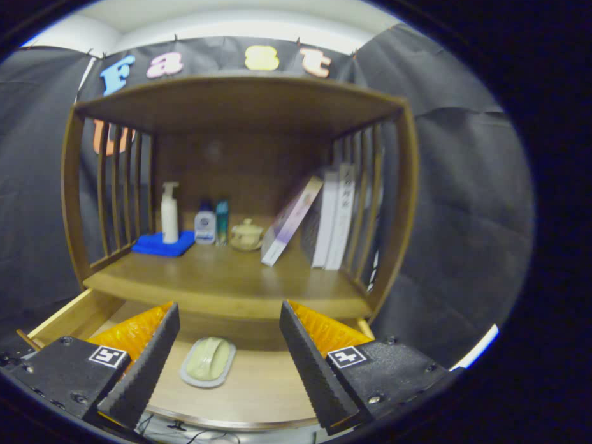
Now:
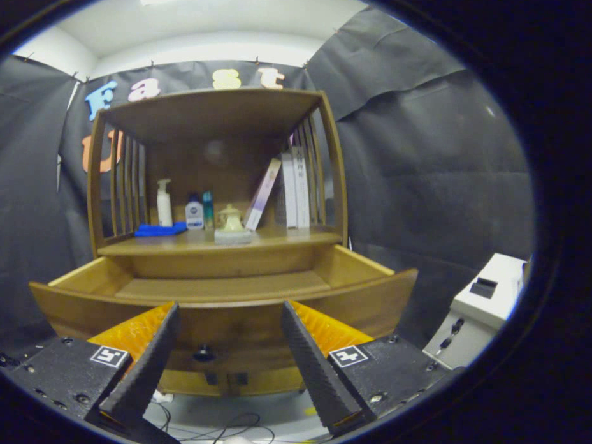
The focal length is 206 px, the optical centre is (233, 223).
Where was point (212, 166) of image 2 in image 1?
[234, 167]
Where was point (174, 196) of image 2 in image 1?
[183, 201]
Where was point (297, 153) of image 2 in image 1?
[346, 174]
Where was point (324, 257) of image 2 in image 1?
hidden
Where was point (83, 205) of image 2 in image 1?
[94, 188]
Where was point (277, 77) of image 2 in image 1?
[322, 61]
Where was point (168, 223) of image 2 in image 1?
[172, 237]
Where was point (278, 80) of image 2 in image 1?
[322, 65]
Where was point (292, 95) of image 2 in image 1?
[359, 97]
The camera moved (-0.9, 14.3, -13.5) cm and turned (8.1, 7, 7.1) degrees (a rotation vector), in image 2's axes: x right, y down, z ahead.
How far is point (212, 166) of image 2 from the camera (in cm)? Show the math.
Match in image 1: (234, 167)
Lens distortion: too large to triangulate
Depth by eye ≈ 71.8 cm
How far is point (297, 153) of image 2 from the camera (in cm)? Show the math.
Match in image 1: (346, 174)
Lens distortion: too large to triangulate
Depth by eye ≈ 55.3 cm
